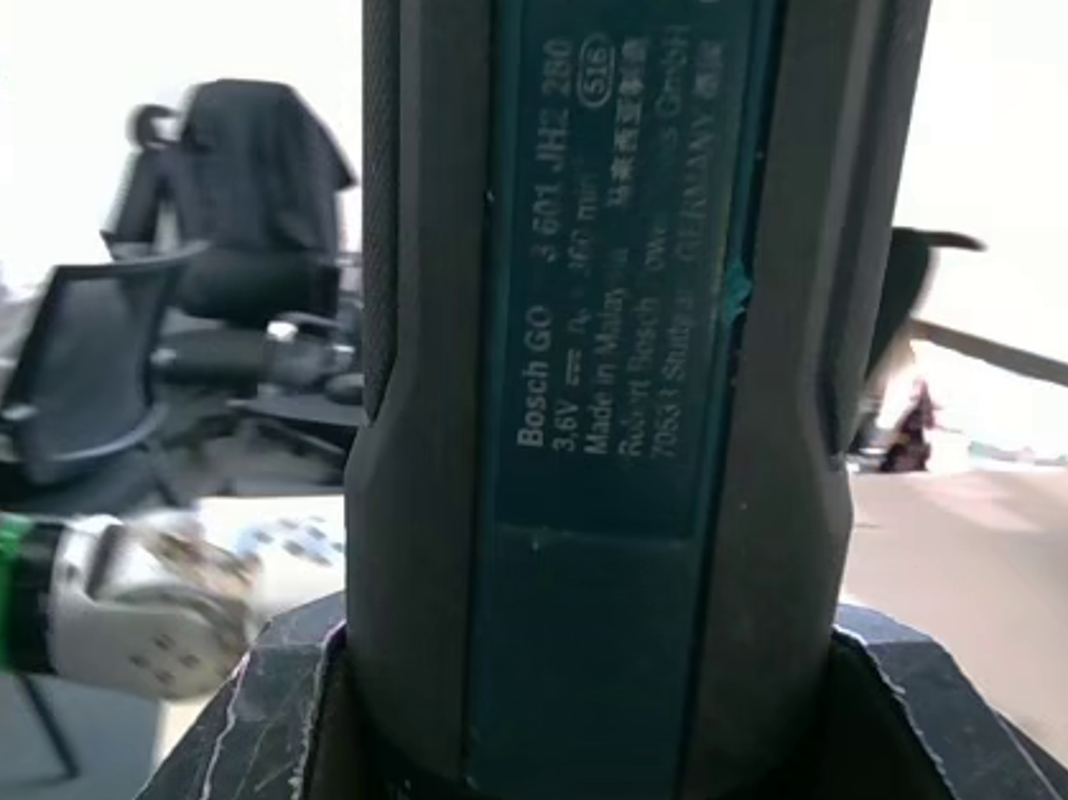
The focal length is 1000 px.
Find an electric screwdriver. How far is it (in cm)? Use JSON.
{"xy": [630, 192], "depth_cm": 5.7}
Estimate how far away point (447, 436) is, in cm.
6.3
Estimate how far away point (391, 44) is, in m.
0.060
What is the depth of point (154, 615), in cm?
30.1
